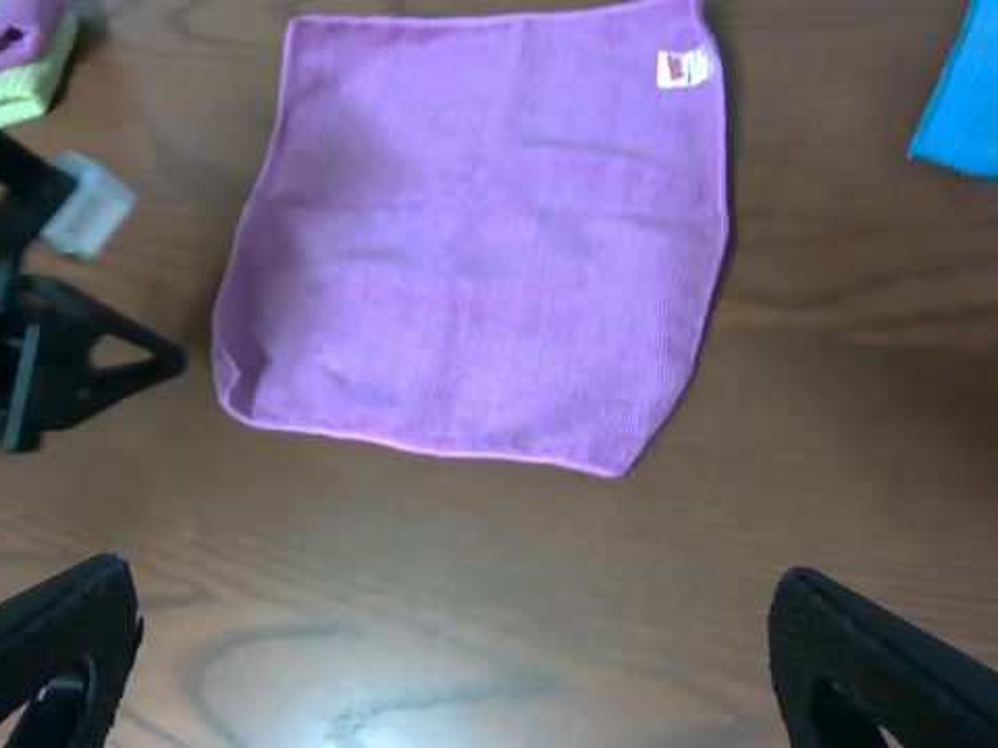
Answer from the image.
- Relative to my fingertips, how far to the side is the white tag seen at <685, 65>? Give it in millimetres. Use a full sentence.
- The side offset from the fingertips to the white tag seen at <685, 65> works out to 134 mm to the right.
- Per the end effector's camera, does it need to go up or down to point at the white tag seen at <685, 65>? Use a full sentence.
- Going by the hand-eye camera, the hand must shift toward the white tag seen at <685, 65> up.
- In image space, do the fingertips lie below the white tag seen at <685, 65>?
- Yes.
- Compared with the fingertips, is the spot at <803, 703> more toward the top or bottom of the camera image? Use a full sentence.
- The spot at <803, 703> is closer to the bottom edge than the fingertips.
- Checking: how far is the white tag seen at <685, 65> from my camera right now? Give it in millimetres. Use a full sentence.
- From where the picture was taken, the white tag seen at <685, 65> is about 387 mm away.
